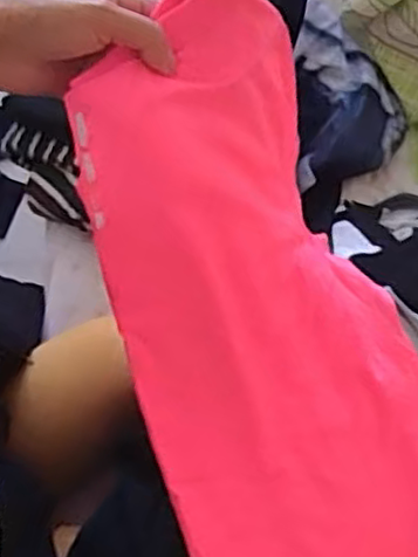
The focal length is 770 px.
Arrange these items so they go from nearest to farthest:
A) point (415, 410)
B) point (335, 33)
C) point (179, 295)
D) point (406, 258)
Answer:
point (179, 295) → point (415, 410) → point (406, 258) → point (335, 33)

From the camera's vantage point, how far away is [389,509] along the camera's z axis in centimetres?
54.3

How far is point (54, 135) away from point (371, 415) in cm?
45.2

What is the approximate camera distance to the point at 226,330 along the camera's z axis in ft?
1.634

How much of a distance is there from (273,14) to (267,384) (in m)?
0.243

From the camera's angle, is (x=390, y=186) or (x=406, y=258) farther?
(x=390, y=186)

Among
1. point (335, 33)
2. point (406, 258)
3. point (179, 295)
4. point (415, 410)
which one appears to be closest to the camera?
point (179, 295)

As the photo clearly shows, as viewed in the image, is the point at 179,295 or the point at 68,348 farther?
the point at 68,348

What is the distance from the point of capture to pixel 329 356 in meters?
0.534

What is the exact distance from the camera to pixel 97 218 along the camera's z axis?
43.9cm

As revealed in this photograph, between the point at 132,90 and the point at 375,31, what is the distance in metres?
0.473

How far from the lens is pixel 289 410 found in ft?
1.733

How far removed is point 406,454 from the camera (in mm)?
546

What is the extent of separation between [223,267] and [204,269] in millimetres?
14

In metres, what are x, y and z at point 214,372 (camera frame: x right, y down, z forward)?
(0.005, 0.060, 0.504)

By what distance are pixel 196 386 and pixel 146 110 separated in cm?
18.0

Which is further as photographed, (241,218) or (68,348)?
(68,348)

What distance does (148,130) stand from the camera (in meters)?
0.435

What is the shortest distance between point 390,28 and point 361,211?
20.3 cm

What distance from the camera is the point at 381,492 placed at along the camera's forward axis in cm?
54.3

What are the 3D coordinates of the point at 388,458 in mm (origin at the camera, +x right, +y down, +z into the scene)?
(127, 126, 544)

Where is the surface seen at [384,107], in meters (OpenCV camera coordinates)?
(0.189, -0.185, 0.804)

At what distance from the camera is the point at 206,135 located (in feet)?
1.493
